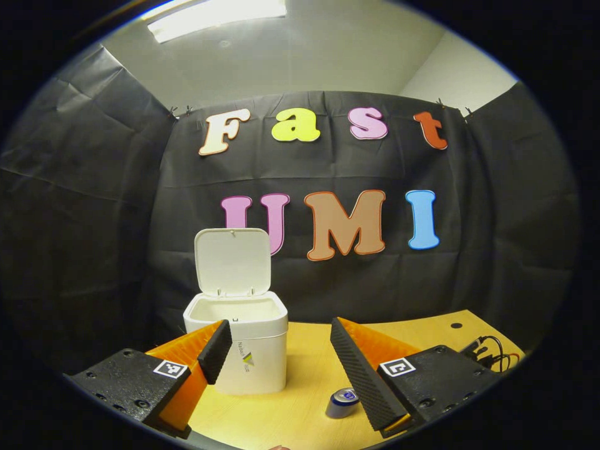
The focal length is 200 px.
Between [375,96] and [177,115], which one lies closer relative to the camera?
[375,96]

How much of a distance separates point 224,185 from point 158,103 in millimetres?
739

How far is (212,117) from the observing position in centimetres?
88.0

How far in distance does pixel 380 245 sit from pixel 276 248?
429 millimetres

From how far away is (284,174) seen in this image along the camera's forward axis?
2.669ft

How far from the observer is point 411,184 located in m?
0.736

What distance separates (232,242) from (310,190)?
0.450 m

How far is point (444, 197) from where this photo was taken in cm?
68.5

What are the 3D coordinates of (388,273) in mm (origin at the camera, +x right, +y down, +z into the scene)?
(378, 229, 756)

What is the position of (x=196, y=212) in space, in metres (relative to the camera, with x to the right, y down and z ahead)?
(-0.479, -0.069, 0.828)

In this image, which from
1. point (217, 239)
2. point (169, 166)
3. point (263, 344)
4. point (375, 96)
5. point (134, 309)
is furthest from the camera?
point (169, 166)

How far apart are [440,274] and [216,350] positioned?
88.7cm

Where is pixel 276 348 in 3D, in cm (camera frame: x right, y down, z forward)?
(-3.9, 26.7, 30.7)

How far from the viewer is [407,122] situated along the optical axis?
0.723 meters

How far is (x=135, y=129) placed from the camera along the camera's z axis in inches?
22.41

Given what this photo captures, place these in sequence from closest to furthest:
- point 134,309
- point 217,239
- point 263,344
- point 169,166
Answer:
1. point 263,344
2. point 217,239
3. point 134,309
4. point 169,166

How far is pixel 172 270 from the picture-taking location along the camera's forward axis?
79.1cm

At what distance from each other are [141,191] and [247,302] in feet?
2.554

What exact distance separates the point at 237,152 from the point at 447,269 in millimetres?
1122

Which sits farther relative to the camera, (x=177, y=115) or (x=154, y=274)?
(x=177, y=115)

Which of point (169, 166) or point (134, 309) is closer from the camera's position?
point (134, 309)

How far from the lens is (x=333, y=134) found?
813 mm

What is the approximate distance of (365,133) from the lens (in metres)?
0.776
